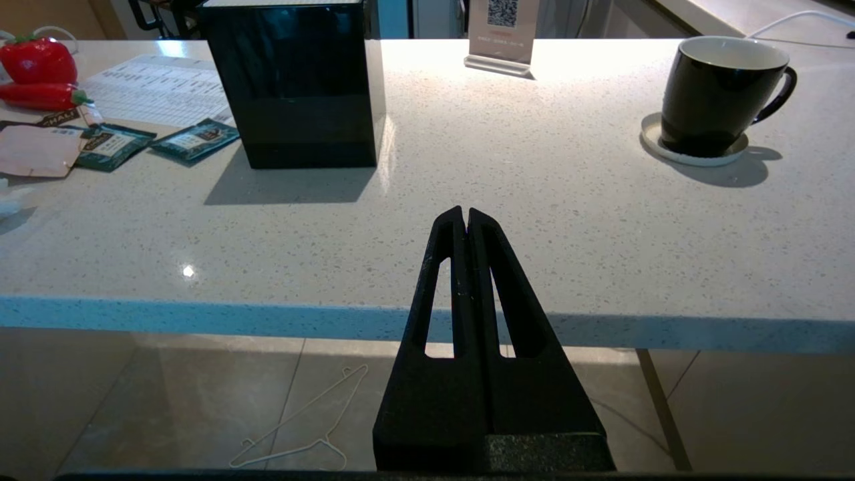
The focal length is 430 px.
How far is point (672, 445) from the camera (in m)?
1.07
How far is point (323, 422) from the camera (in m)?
1.19
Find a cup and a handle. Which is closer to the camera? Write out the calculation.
Cup: at (729, 69), depth ≈ 38.7 cm
Handle: at (776, 104), depth ≈ 42.7 cm
Compare the depths: 38.7 < 42.7
Answer: cup
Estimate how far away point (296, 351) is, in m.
1.34
